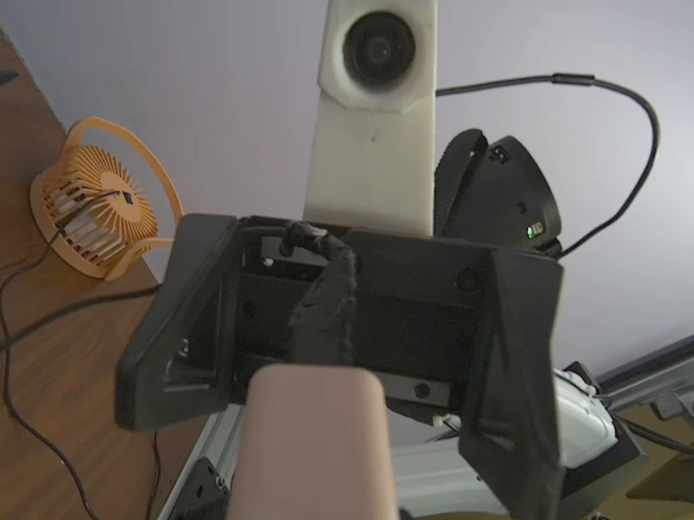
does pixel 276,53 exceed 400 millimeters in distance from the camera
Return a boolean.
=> True
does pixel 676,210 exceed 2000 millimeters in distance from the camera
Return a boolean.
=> False
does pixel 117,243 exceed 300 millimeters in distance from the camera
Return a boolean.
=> True
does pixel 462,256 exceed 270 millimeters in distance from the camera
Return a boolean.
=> False
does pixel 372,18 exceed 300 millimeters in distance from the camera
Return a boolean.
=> False
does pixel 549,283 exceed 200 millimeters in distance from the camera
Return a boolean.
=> False
